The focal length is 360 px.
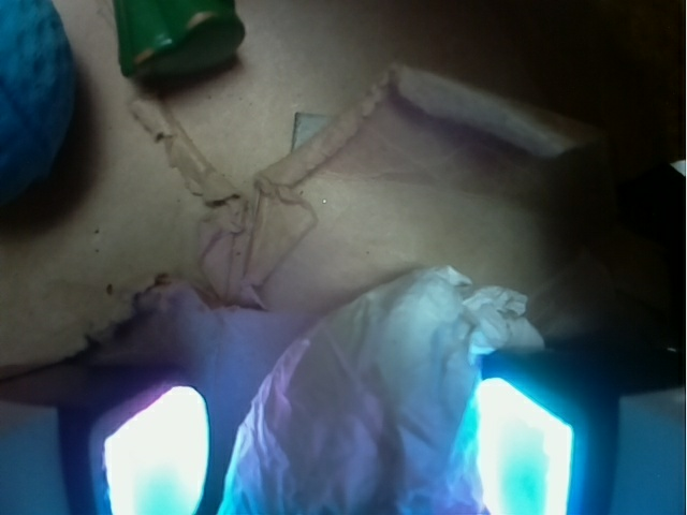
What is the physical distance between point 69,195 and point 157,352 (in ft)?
0.109

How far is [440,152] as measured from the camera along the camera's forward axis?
0.068 m

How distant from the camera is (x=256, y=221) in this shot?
67 mm

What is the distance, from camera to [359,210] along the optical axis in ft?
0.227

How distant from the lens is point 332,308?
7.1 cm

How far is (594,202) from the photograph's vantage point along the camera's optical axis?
73mm

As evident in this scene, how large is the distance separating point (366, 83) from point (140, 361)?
6.9cm

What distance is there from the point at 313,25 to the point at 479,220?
0.164 ft

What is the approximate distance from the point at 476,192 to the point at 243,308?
0.170ft

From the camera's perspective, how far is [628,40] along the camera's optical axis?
6.4 cm

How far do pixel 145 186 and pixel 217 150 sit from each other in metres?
0.015

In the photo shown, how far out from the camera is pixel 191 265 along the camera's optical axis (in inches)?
2.62

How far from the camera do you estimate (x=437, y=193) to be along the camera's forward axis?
7.0 cm

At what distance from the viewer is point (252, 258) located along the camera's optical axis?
0.068 m

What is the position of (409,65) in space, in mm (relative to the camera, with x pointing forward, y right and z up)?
(69, 16, 39)

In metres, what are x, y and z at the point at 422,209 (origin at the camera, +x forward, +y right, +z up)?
(0.071, 0.019, 0.011)

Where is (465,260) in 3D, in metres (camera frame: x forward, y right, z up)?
(0.073, 0.029, 0.001)

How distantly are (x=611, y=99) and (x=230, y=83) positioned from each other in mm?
79
